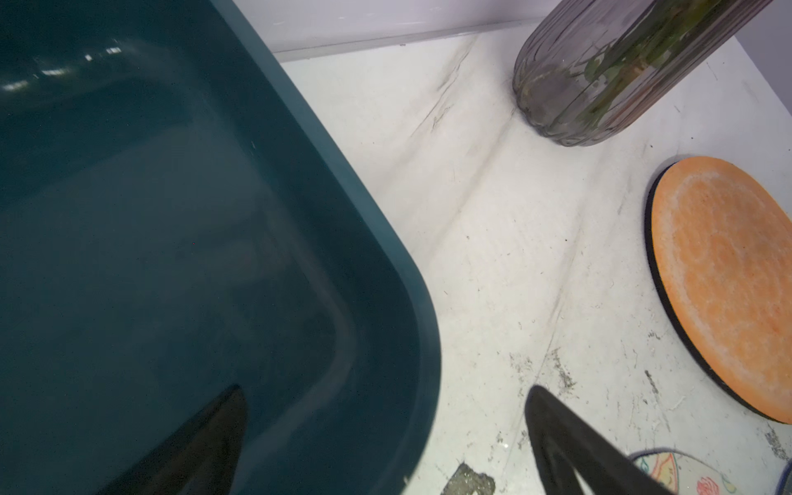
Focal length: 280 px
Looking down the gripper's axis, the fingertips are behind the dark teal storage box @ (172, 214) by 7.1 cm.
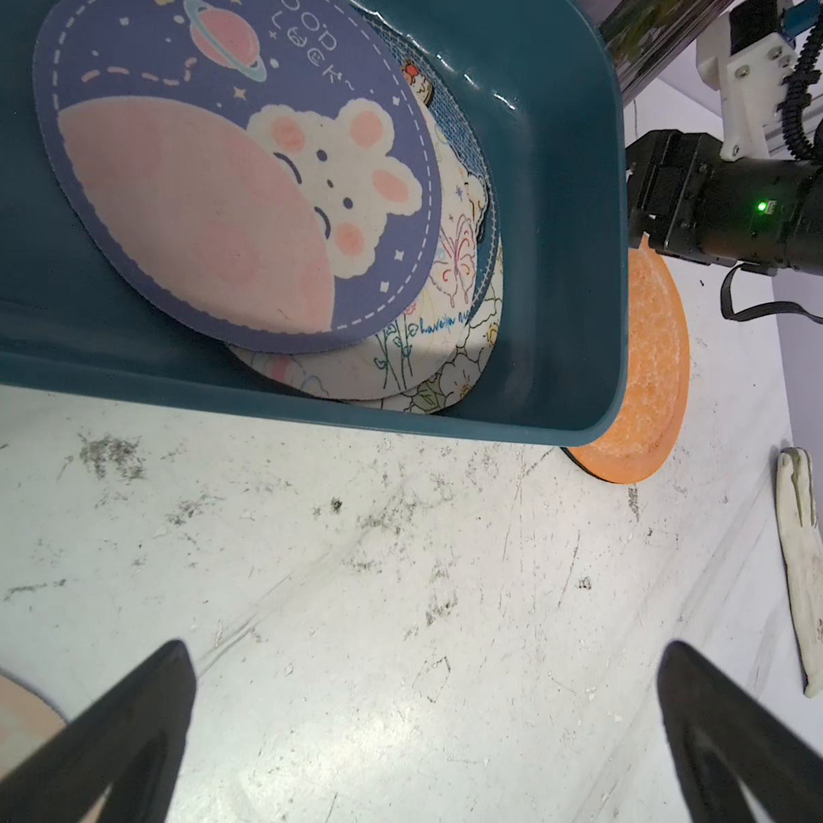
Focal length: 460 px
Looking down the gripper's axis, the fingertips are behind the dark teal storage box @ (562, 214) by 27.0 cm.
